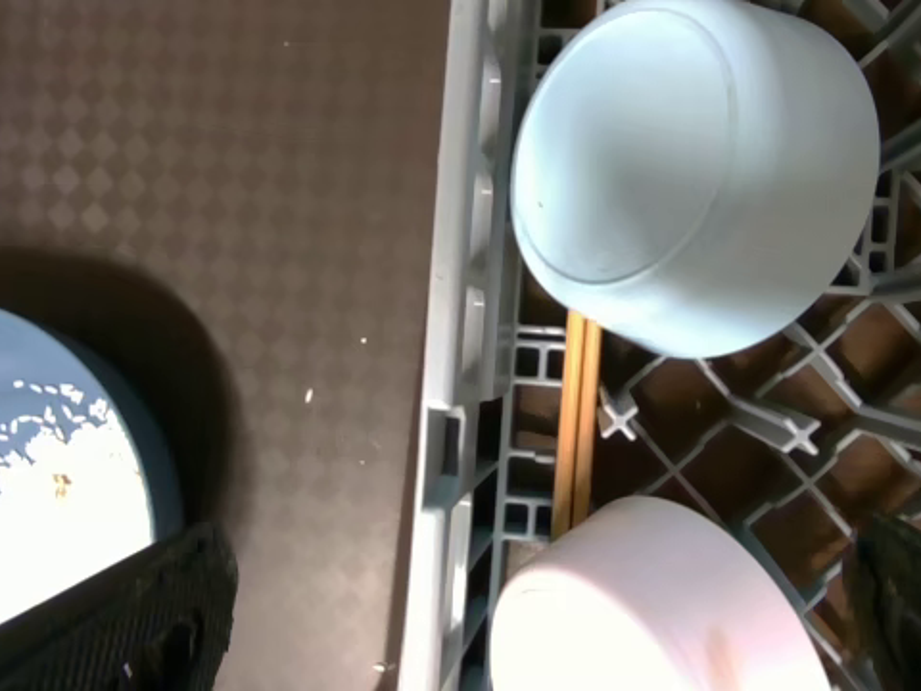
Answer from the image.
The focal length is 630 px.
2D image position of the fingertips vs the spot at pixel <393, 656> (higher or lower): Higher.
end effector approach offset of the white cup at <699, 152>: 9.8 centimeters.
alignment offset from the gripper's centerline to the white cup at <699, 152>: 4.4 centimeters to the right and 4.9 centimeters up.
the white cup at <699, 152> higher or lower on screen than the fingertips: Higher.
